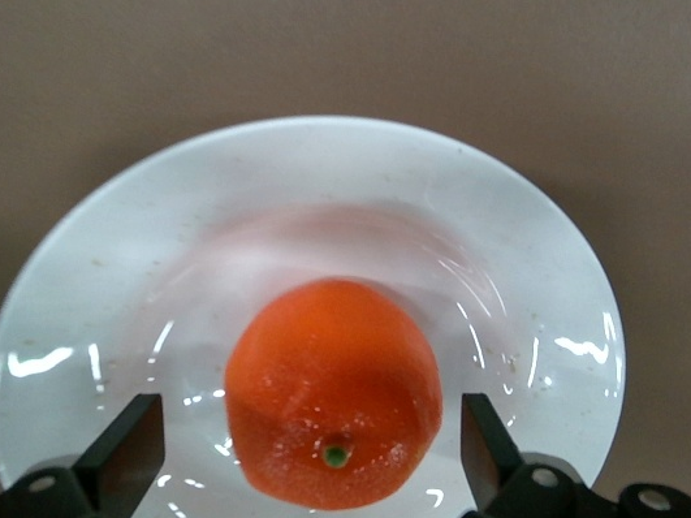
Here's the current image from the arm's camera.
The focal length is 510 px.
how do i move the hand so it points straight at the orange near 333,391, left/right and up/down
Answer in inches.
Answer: 0.3 inches to the right, 0.5 inches up
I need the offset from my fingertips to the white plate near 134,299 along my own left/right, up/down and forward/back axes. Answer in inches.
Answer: 2.6 inches to the left, 1.2 inches up, 0.7 inches forward
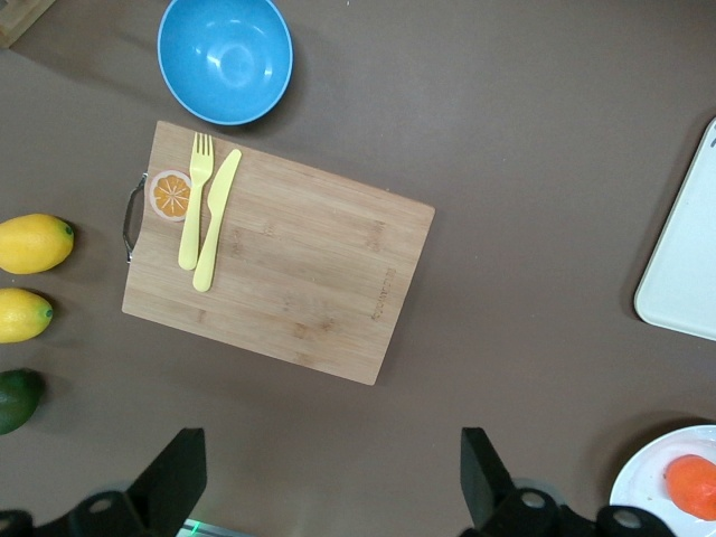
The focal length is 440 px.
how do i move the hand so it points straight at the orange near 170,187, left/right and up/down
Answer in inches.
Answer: 8.3 inches to the left, 5.2 inches up
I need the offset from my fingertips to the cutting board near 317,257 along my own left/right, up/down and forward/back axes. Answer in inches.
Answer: 1.7 inches to the left, 1.9 inches up, 14.1 inches forward
